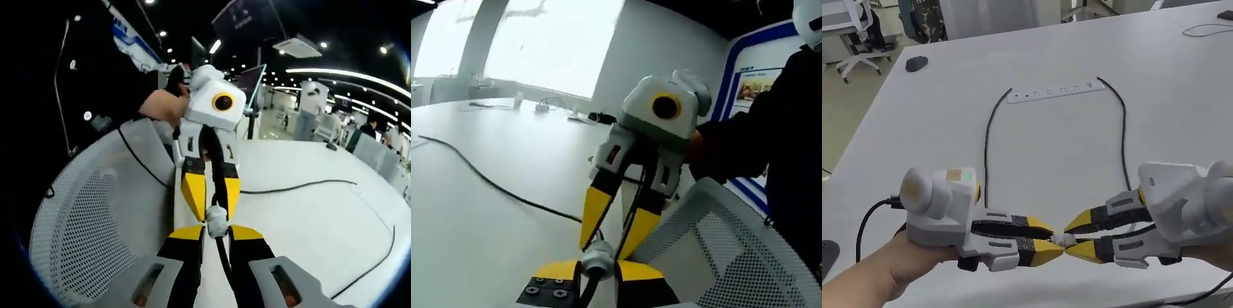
<question>What's the range from the camera to the spot at pixel (648, 90)?</question>
<answer>The camera is separated from the spot at pixel (648, 90) by 0.16 m.</answer>
<question>Determine whether the spot at pixel (563, 225) is located at a distance greater than 0.6 m from the camera.</question>
<answer>nope</answer>
<question>The spot at pixel (618, 47) and the spot at pixel (742, 83): which is further from the camera?</question>
<answer>Of the spot at pixel (618, 47) and the spot at pixel (742, 83), the more distant from the viewpoint is the spot at pixel (618, 47).</answer>
<question>how far away is the spot at pixel (458, 183) from the camera in this shot</question>
<answer>The spot at pixel (458, 183) appears at a camera distance of 0.25 m.</answer>
<question>Camera-to-spot at pixel (696, 37) range?</question>
<answer>The distance between the lens and the spot at pixel (696, 37) is 1.95 m.</answer>
<question>Give the depth of the spot at pixel (559, 69) relative to the camera.</question>
<answer>The range from the camera to the spot at pixel (559, 69) is 2.21 m.</answer>
